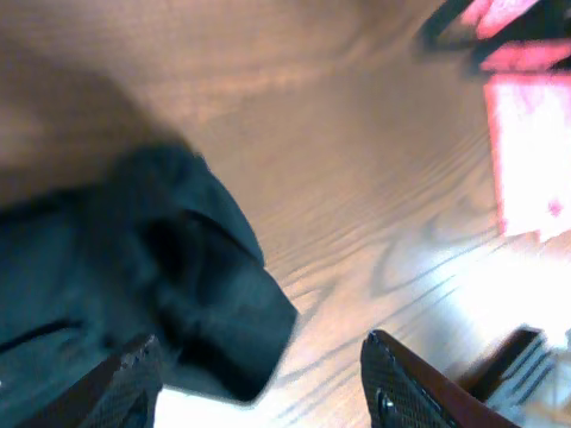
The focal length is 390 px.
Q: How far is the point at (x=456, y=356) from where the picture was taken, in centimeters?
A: Looks like 48.3 centimeters.
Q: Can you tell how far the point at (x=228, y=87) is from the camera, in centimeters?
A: Roughly 34.3 centimeters.
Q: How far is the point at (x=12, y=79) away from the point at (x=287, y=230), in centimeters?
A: roughly 24.4 centimeters
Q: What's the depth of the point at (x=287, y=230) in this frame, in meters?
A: About 0.364 meters from the camera.
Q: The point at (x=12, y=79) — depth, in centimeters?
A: Its depth is about 25.2 centimeters.
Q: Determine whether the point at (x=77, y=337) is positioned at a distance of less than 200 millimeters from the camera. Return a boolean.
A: false
